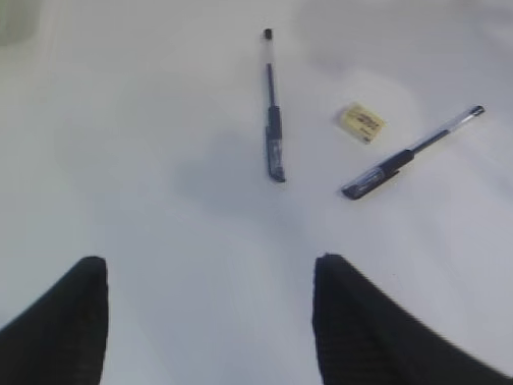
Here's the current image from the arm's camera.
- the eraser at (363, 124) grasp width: 1.3 in
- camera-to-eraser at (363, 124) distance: 16.5 in
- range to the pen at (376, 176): 15.8 in
